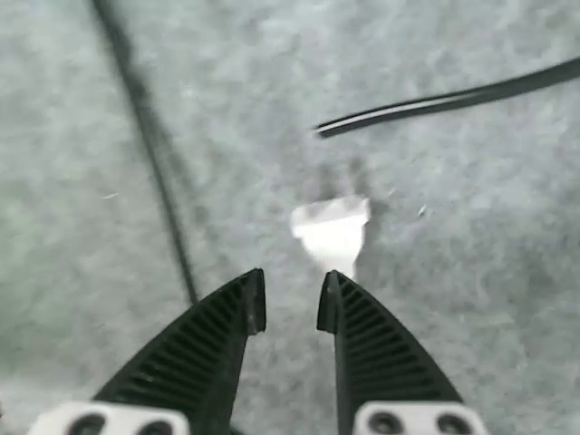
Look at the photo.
Depth to point (x=515, y=160), please. Report lengths in cm. Roughly is fine. -> 12 cm
Tell me the distance from the camera to the plug at (x=331, y=231). Report lengths in cm. Roughly is fine. -> 15 cm
Camera distance of point (x=473, y=18) in cm? Roughly is fine. -> 11 cm
